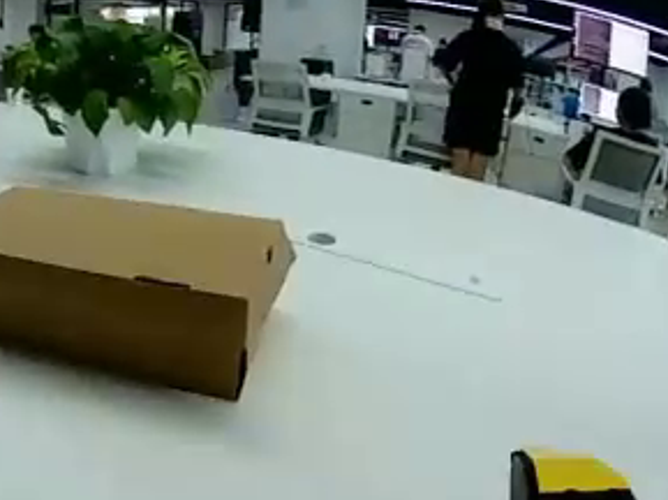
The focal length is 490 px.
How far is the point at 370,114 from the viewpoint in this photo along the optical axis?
3.240 m

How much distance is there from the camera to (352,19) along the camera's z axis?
5473mm

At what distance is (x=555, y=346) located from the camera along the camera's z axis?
486 millimetres

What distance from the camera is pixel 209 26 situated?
5.495 metres

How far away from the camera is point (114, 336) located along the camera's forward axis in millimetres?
331

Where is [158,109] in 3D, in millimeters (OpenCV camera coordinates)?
(-301, -248, 789)

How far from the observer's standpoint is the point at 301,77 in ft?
11.218

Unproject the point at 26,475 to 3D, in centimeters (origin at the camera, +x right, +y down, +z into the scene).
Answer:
(-18.2, 14.4, 23.4)

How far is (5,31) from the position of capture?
4.709 m

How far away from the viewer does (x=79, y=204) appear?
16.48 inches

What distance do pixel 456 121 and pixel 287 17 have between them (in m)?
3.524

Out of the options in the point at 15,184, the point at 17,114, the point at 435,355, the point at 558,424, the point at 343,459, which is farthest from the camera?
the point at 17,114

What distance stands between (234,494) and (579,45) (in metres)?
3.443

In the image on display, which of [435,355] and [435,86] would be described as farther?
[435,86]

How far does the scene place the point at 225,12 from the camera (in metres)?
5.473

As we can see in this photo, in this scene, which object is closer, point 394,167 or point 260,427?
point 260,427

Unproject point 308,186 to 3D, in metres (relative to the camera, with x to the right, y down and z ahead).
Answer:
(-0.045, -0.117, 0.892)

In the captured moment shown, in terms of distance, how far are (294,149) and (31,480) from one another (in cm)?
101.7

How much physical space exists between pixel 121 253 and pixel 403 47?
5852mm

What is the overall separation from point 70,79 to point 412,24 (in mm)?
6103

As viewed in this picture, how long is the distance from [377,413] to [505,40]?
2.856m

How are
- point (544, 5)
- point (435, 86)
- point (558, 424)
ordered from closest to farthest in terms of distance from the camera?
point (558, 424), point (435, 86), point (544, 5)

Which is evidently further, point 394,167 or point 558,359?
point 394,167
